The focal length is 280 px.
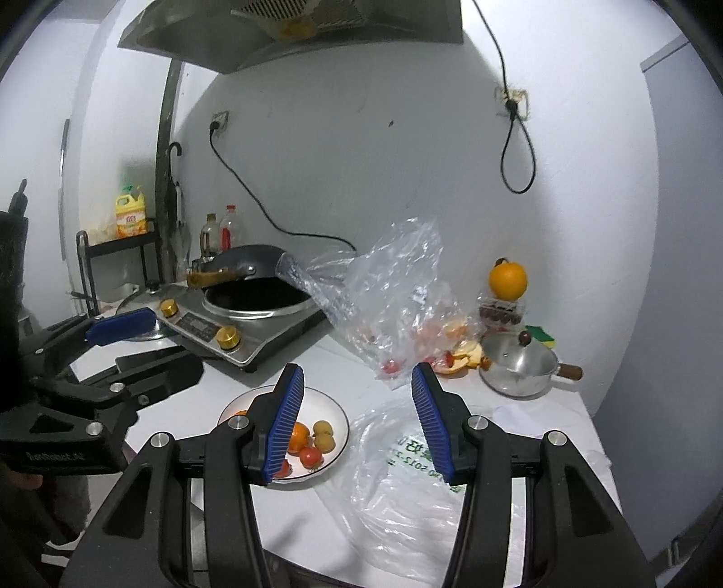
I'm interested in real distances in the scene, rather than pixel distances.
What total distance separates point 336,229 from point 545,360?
64.3cm

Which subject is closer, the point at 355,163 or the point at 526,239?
the point at 526,239

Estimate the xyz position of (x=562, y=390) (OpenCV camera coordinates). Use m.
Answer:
(0.421, 0.194, 0.433)

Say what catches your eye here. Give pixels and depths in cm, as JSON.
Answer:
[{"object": "plate", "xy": [321, 407], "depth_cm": 38.1}]

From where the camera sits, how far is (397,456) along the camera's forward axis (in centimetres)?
32.1

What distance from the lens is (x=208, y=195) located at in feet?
3.042

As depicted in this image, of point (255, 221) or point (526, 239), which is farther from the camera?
point (255, 221)

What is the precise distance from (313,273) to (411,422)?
0.400m

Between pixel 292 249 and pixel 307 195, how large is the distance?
17.8cm

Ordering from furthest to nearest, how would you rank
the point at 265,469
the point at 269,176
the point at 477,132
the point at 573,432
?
the point at 269,176
the point at 477,132
the point at 573,432
the point at 265,469

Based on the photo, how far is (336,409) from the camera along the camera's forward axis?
0.367m

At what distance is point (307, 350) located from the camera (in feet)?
1.860

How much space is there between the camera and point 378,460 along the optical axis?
0.290 meters

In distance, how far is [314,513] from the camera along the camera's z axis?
0.763 feet

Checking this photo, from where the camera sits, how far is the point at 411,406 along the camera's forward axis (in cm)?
36.1

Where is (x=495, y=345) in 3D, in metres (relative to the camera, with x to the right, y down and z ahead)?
(0.268, 0.097, 0.488)

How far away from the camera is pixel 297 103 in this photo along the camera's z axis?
72.1 centimetres

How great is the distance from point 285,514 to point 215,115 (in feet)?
3.997
